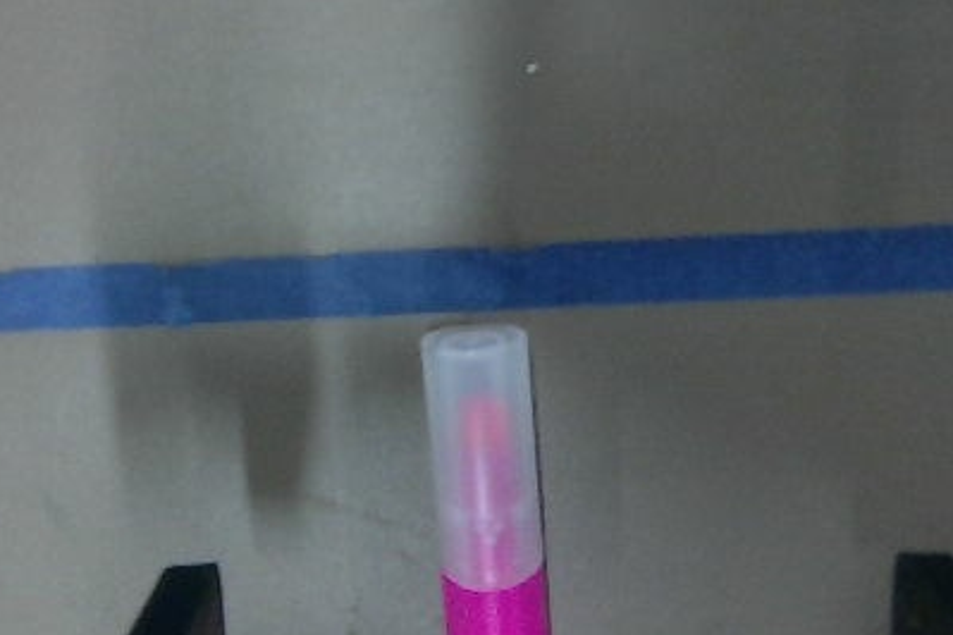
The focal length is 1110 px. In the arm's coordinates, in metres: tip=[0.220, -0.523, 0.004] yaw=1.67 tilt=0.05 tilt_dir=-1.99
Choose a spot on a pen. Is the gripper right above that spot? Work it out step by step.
Pen: pixel (471, 364)
Spot straight below the gripper: (549, 562)
Gap right in the picture ≈ -0.011 m
Gap up in the picture ≈ 0.031 m
Picture right, in the arm's axes = (cos(yaw), sin(yaw)) = (cos(1.67), sin(1.67)) = (-0.099, 0.995)
Picture up, in the arm's axes = (-sin(yaw), cos(yaw)) = (-0.995, -0.099)
Move = gap right × picture right + gap up × picture up = -0.011 × (-0.099, 0.995) + 0.031 × (-0.995, -0.099) = (-0.030, -0.014) m
New position = tip + move = (0.220, -0.523) + (-0.030, -0.014) = (0.190, -0.537) m
Length of the move = √((-0.030)² + (-0.014)²) = 0.033 m
Lined up (within 0.02 m)? 0.033 ≥ 0.02, so no
